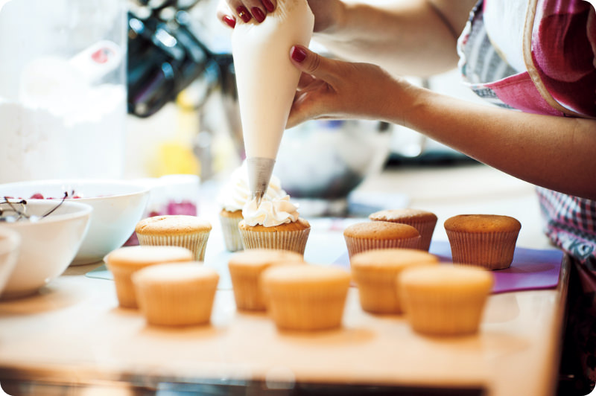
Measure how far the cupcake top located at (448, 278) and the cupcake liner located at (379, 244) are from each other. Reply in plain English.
It comes to 166 millimeters.
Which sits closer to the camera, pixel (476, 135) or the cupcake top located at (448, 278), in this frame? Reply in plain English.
The cupcake top located at (448, 278) is nearer.
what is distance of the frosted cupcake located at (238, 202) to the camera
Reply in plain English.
It's roughly 965 millimeters from the lens.
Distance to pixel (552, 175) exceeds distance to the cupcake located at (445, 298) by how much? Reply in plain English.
That's about 183 millimeters.
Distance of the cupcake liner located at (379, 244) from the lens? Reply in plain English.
It's 825 millimeters away.
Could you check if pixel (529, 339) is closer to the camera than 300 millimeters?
No
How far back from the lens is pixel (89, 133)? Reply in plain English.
The camera is 995 millimeters from pixel (89, 133).
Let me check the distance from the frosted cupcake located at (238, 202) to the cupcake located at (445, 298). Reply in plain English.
About 359 millimeters apart.
